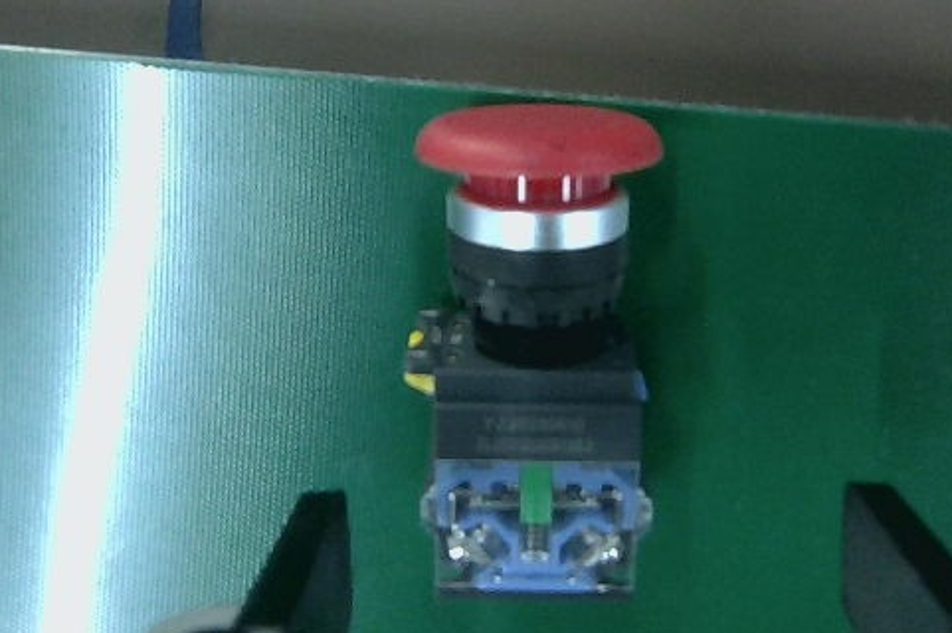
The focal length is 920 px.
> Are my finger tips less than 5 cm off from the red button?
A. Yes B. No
B
